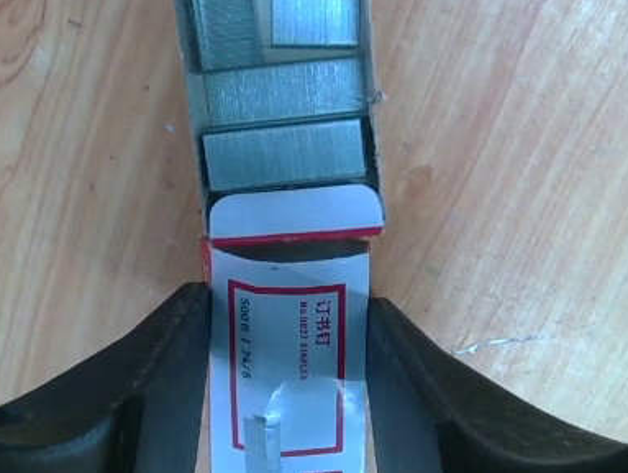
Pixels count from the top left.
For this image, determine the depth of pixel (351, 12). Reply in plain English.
About 126 millimetres from the camera.
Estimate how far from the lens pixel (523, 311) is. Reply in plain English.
That's 152 millimetres.
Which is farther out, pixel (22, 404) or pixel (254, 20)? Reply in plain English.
Pixel (254, 20) is deeper.
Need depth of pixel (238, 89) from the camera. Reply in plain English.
Depth: 130 millimetres.
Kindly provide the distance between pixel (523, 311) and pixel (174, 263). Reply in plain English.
~83 millimetres
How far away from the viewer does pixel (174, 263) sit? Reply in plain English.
Roughly 153 millimetres.
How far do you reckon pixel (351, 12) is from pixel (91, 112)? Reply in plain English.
Just about 63 millimetres.
